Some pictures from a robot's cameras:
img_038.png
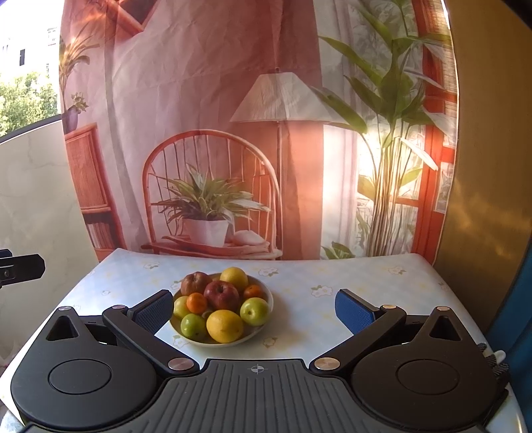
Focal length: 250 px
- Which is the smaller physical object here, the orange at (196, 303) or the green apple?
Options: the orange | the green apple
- the orange
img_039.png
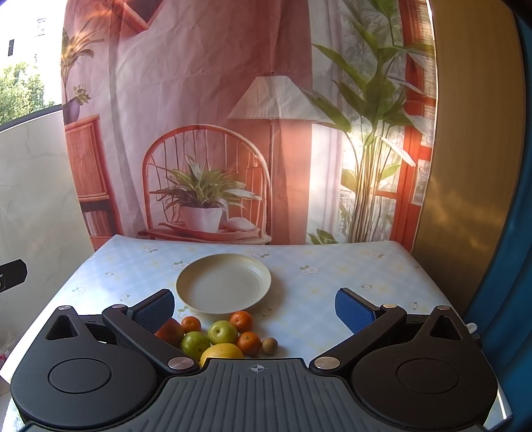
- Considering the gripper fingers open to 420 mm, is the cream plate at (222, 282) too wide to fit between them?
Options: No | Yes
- No
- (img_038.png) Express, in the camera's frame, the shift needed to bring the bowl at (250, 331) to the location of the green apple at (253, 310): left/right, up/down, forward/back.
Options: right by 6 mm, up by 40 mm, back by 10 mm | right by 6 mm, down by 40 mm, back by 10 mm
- right by 6 mm, up by 40 mm, back by 10 mm
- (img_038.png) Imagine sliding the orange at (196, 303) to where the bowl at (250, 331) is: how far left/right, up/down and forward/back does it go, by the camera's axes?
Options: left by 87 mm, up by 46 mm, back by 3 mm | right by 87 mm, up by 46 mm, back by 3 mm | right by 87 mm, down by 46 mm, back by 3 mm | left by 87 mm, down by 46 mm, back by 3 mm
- right by 87 mm, down by 46 mm, back by 3 mm
